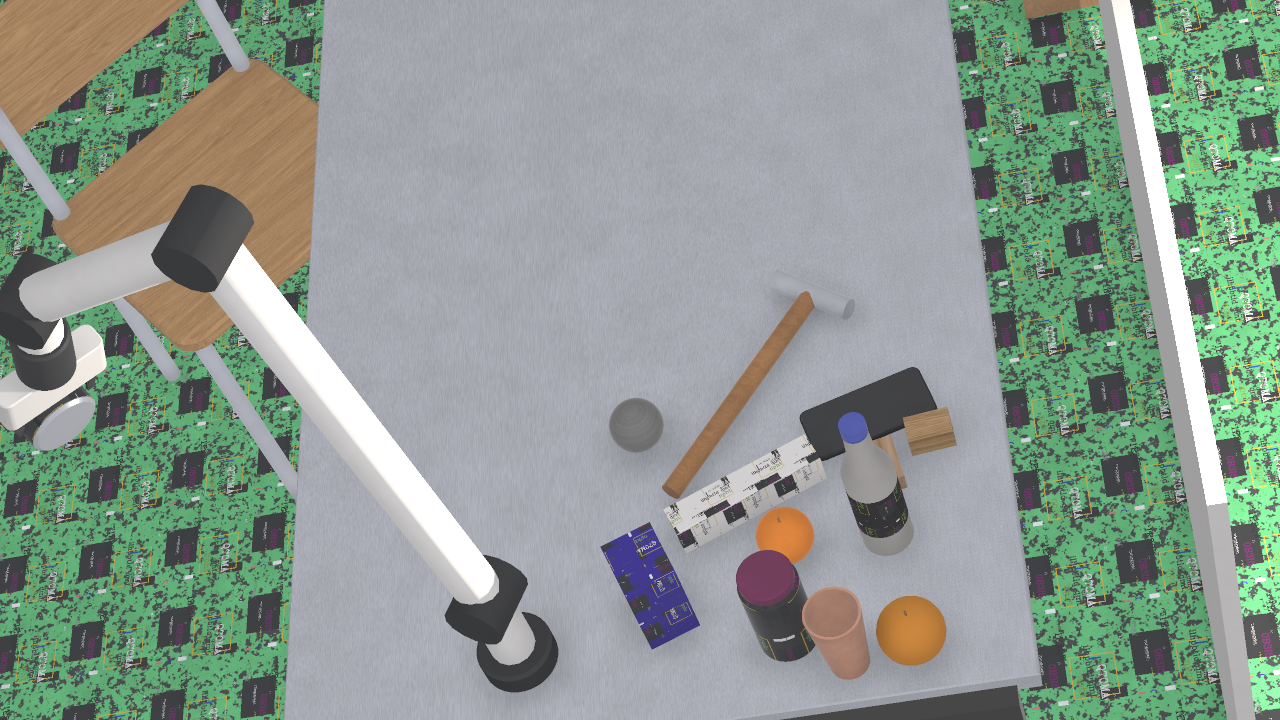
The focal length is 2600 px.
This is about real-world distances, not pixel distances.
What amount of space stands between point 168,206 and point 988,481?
1644mm

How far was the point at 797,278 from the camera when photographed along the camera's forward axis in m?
3.21

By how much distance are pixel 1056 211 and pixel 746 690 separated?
1570 mm

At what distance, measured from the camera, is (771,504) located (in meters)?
3.05

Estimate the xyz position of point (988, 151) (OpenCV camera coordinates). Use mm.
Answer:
(584, -349, 4365)

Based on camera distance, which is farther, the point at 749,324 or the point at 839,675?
the point at 749,324

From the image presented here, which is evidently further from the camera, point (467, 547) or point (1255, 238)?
point (1255, 238)

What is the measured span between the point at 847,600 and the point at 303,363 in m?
0.68

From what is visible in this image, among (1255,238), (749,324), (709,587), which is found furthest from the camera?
(1255,238)

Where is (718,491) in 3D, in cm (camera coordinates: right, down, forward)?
(9.1, 15.3, 303.4)

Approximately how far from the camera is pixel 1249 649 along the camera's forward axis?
3.73 m

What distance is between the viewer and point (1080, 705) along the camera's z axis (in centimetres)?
374.2

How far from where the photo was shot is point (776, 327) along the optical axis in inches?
125.15

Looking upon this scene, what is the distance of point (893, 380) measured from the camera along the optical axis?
3.11m

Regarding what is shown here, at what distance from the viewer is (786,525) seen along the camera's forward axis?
2.97 meters

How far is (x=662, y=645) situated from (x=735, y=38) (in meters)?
0.92

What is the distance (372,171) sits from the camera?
11.575 ft
